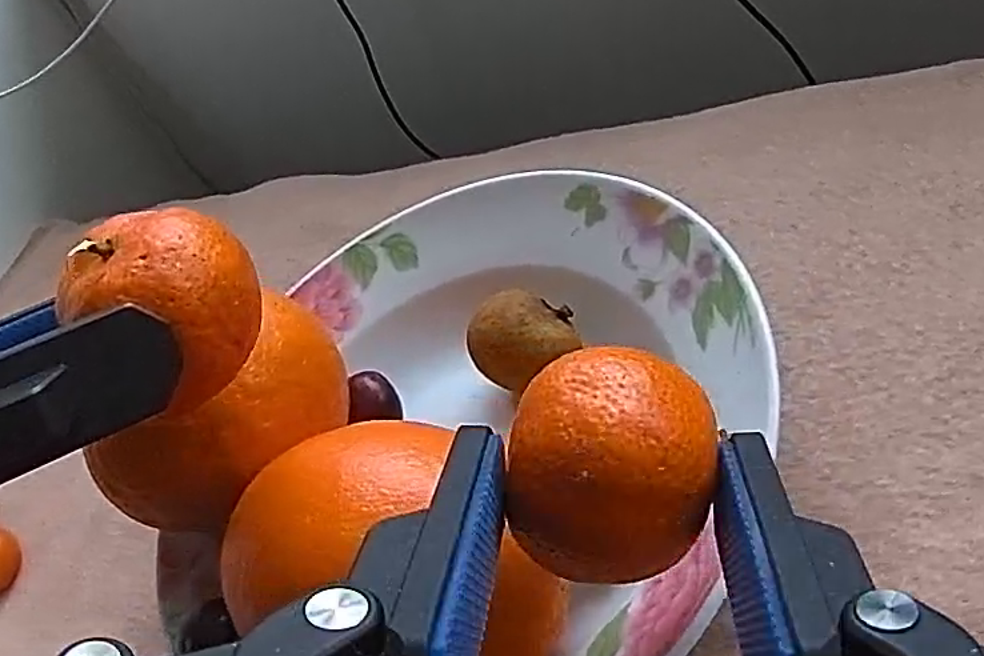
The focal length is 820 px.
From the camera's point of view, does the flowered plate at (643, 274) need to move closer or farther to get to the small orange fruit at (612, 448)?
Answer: closer
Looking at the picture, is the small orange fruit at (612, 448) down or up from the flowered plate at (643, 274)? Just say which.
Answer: down
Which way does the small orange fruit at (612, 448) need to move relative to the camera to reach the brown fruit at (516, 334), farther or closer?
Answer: farther
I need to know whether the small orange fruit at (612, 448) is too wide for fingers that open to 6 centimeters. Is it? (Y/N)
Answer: N
